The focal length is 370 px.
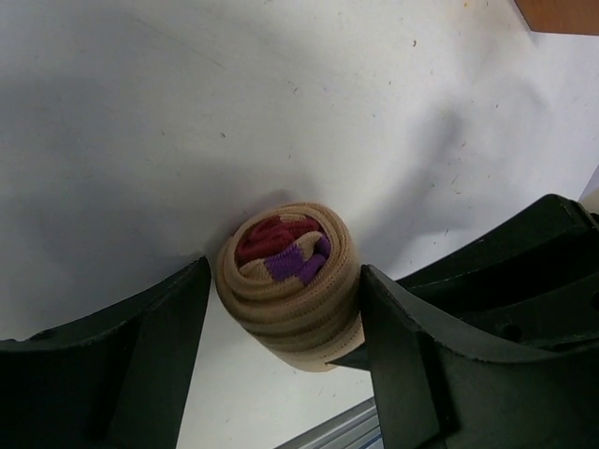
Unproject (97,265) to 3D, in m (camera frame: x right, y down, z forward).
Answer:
(-0.068, 0.013, 0.124)

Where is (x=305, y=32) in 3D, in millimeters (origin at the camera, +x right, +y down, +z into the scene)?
(3, -73, 137)

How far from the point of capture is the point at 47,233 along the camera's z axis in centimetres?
11.0

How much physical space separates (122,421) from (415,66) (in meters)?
0.192

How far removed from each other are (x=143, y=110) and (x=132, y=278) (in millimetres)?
61

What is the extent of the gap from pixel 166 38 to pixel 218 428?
8.03 inches

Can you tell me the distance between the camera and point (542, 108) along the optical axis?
327 mm

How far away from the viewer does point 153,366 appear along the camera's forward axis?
9.3 cm

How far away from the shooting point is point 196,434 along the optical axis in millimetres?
202

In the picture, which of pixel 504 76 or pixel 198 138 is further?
pixel 504 76

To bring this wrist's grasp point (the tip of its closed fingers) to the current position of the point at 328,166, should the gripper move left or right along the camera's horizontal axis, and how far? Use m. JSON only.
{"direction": "right", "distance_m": 0.021}

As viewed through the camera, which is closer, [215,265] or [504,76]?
[215,265]

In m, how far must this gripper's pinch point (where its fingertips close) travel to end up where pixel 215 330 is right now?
0.054

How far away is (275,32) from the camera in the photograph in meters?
0.129

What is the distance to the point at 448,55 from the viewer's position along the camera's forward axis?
0.202 meters

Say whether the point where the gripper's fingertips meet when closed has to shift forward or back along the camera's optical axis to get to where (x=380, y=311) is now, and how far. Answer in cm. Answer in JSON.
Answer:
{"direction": "back", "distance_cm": 3.8}

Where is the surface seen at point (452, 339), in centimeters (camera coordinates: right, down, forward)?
(3.2, 2.3, 7.5)

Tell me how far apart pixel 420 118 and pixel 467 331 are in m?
0.158

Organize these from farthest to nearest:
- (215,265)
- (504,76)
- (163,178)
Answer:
(504,76)
(215,265)
(163,178)

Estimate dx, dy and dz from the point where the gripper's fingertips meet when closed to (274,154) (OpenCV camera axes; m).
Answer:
(-0.004, -0.048, 0.003)

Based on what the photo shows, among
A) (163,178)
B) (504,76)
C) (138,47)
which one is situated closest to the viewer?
(138,47)

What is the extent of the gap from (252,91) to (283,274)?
68mm

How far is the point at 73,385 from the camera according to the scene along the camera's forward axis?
0.060 m

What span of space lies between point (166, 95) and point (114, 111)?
0.64 inches

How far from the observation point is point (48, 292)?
4.63 inches

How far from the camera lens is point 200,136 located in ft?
0.421
